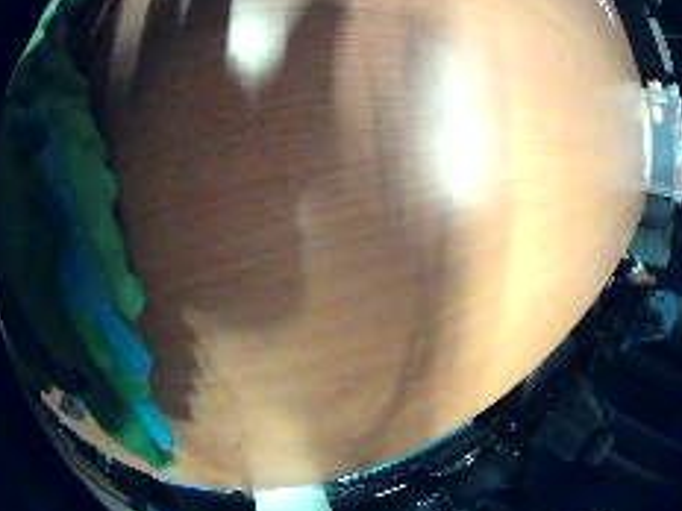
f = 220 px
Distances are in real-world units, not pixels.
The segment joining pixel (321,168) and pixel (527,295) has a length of 17.8 centimeters.
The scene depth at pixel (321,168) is 7.4 centimeters.
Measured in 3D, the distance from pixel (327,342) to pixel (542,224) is 16.0 centimeters.
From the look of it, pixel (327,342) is 10.0 centimeters from the camera.
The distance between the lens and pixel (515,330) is 14.7 centimeters.
